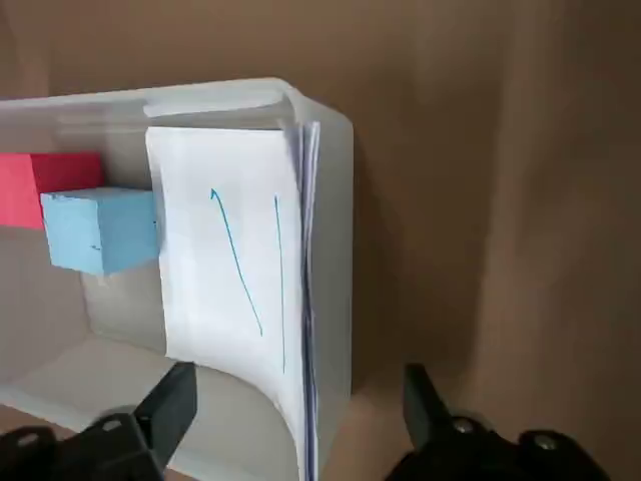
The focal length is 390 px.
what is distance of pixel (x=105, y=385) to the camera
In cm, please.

34.2 centimeters

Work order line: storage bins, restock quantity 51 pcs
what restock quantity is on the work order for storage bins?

The restock quantity is 51 pcs.

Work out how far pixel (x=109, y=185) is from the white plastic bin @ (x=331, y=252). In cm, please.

24.5 centimeters

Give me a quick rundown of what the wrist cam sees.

A pale plastic bin sits on a brown surface, holding a red block, a light blue block and some white paper with blue pen strokes on it. Two black gripper fingers show at the bottom of the frame.

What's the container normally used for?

It's normally used for storing or carrying small items.

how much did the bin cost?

Can't tell from the photo.

